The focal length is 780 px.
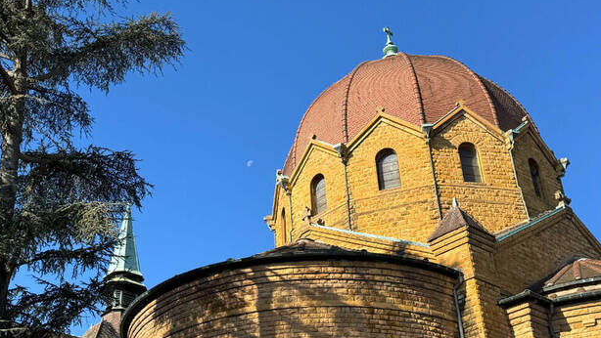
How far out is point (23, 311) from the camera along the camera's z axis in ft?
42.6

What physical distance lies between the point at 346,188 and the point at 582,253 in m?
6.30

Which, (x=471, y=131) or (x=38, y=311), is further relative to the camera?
(x=471, y=131)

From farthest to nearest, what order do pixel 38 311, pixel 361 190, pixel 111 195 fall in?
pixel 361 190 → pixel 111 195 → pixel 38 311

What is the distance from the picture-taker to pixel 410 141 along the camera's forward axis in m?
22.0

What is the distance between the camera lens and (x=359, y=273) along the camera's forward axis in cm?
1508

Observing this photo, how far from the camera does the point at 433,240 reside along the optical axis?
54.8 feet

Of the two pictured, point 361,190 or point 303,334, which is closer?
point 303,334

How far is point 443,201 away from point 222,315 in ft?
26.3

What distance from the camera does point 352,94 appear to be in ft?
80.3

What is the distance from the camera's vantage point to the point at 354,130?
23.1 m

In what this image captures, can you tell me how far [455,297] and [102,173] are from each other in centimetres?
747

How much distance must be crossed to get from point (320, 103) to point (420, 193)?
5.86 metres

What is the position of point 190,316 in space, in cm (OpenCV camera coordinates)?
(-218, 293, 1532)

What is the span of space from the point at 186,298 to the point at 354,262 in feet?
11.3

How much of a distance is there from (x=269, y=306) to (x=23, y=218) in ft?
16.0

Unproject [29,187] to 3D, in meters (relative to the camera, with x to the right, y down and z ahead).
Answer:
(-4.87, 0.32, 13.73)

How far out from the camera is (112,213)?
12.9m

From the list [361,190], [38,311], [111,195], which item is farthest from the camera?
[361,190]

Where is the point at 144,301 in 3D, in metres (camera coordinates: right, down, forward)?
(-3.35, 2.85, 16.51)

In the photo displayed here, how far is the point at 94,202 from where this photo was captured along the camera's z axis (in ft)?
41.7

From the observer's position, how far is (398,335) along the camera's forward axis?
1463 cm

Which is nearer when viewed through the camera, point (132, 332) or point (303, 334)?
point (303, 334)
